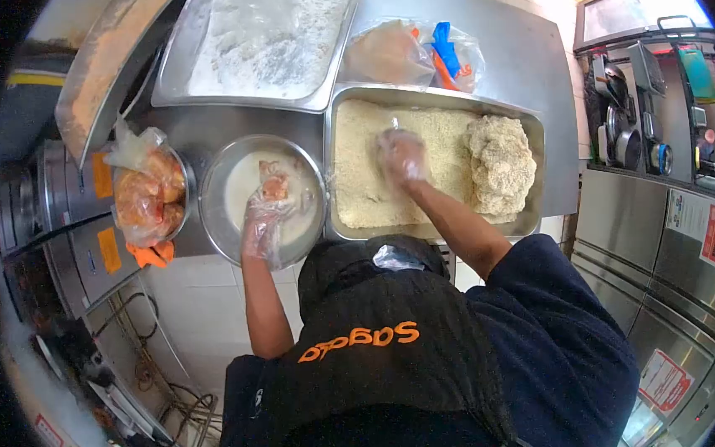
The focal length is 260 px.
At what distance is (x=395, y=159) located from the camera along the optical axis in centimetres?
50.0

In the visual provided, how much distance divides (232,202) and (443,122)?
526mm

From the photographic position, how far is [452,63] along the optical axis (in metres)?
0.45

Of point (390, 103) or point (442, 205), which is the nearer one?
point (442, 205)

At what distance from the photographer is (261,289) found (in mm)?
415

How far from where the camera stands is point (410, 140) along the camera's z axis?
0.51 meters

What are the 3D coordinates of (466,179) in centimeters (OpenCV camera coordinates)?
(26.4, -10.8, 58.1)

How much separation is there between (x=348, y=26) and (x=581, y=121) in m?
2.07

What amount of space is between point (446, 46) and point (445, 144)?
238mm

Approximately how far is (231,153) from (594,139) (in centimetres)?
226.3

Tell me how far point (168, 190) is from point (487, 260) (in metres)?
0.64

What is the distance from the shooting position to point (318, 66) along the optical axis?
1.299ft

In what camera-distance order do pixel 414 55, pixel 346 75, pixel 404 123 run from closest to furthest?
pixel 414 55
pixel 346 75
pixel 404 123

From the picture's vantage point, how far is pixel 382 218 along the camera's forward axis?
1.904ft

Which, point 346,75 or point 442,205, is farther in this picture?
point 346,75

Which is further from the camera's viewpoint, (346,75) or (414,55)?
(346,75)

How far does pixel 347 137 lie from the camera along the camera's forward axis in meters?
0.52

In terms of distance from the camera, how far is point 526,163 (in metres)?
0.43

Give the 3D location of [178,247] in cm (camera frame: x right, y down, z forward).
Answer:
(-158.5, 20.7, 185.2)

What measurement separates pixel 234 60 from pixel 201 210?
1.018 ft

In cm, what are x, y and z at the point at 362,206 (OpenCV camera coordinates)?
(1.0, -3.7, 56.7)

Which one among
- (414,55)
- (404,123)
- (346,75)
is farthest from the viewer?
(404,123)

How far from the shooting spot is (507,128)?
0.46m
